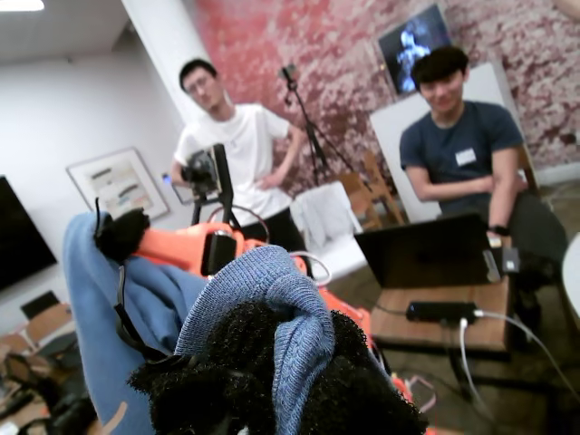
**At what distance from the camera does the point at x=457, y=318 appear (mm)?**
About 705 millimetres from the camera.

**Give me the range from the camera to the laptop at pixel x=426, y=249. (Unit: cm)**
Roughly 77.4 centimetres.

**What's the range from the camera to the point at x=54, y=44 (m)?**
Depth: 3.166 metres.

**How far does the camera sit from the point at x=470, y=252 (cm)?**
The depth is 72.9 centimetres.

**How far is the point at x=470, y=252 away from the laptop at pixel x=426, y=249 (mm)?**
~95 millimetres

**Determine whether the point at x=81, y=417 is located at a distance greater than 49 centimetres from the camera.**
yes

